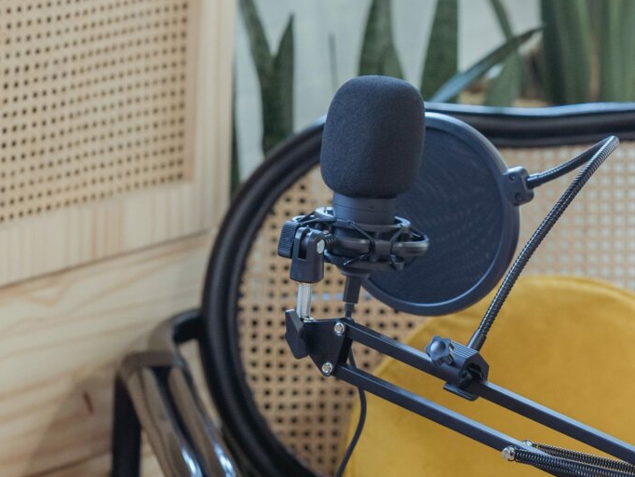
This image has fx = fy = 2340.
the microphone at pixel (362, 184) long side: 16 cm
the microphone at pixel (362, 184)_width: 8 cm
